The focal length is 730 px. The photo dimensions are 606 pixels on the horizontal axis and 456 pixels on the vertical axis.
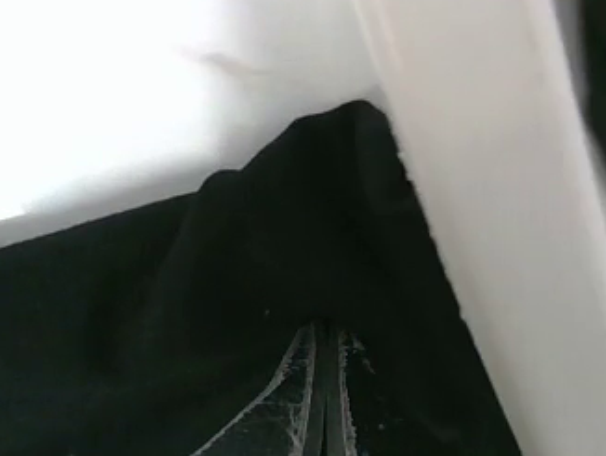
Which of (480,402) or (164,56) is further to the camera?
(480,402)

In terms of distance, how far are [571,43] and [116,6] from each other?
7.8 cm

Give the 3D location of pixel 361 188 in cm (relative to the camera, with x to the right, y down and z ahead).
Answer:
(1.1, -0.7, 13.8)

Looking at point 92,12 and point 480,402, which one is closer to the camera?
point 92,12

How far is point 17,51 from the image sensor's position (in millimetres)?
129

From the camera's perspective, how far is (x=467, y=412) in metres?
0.154

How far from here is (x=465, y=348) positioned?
0.486 feet

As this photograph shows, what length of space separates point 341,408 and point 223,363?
5.6 cm

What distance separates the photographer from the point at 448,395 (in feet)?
0.501

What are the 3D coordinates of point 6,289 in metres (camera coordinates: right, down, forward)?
(-0.057, 0.012, 0.143)

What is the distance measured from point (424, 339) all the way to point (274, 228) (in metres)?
0.039

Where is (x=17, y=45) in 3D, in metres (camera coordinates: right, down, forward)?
(-0.049, -0.031, 0.128)

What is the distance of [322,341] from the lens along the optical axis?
0.431 ft

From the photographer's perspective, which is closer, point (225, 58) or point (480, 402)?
point (225, 58)

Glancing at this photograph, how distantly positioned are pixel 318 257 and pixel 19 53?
65 millimetres

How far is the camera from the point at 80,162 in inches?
5.38

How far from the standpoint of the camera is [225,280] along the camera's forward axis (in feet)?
0.471

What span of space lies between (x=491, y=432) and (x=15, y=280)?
0.339 ft

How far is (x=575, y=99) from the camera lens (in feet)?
0.411

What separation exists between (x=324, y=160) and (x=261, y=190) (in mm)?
13

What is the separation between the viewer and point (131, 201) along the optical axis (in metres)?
0.140
